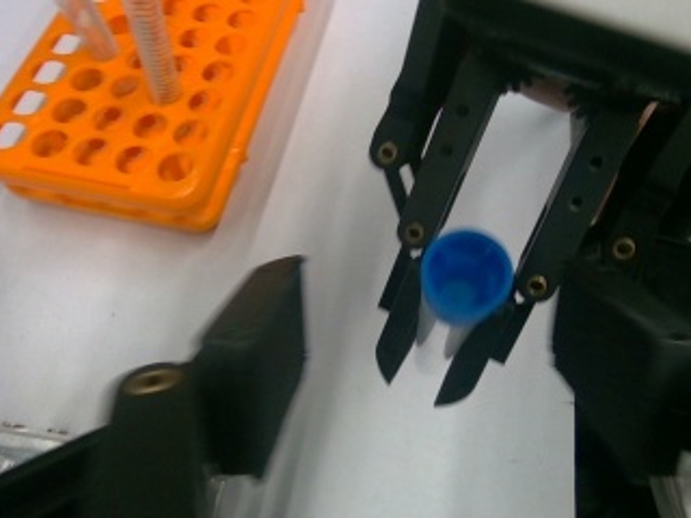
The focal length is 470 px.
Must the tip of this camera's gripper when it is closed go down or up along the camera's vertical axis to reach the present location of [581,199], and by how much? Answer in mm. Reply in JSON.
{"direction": "up", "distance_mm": 19}

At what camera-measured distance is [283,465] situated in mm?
233

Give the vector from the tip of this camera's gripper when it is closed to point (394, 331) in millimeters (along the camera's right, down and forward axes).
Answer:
(-6, 15, 25)

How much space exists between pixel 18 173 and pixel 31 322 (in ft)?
0.259

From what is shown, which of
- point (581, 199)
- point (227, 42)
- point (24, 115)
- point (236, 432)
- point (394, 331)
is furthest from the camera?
point (227, 42)

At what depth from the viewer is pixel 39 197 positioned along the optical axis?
0.278 m

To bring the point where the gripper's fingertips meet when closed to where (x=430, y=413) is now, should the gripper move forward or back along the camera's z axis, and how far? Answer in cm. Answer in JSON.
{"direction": "forward", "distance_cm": 13.1}

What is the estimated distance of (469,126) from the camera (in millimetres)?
116

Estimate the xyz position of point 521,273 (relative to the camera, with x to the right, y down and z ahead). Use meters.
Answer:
(0.042, 0.003, 0.107)

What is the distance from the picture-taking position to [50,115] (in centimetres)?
26.1

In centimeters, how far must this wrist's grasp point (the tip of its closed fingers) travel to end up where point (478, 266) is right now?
1.5

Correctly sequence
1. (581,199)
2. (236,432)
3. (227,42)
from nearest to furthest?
(236,432), (581,199), (227,42)

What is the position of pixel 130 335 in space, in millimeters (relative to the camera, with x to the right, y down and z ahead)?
(-115, 41, 261)

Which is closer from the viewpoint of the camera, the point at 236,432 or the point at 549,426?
the point at 236,432

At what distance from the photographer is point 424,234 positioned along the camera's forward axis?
0.127 metres

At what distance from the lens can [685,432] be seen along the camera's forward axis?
66mm

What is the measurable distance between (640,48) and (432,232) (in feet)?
0.206

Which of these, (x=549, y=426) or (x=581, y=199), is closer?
(x=581, y=199)

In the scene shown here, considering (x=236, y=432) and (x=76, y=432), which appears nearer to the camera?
(x=236, y=432)

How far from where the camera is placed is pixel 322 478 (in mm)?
231

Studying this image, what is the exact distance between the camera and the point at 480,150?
30.9 cm

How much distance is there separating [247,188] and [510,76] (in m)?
0.211

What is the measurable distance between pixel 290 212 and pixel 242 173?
0.042m

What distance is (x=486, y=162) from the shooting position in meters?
0.305

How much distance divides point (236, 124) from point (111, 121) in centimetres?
6.6

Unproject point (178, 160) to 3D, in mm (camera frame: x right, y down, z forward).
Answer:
(-87, -52, 254)

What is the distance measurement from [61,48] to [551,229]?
321 millimetres
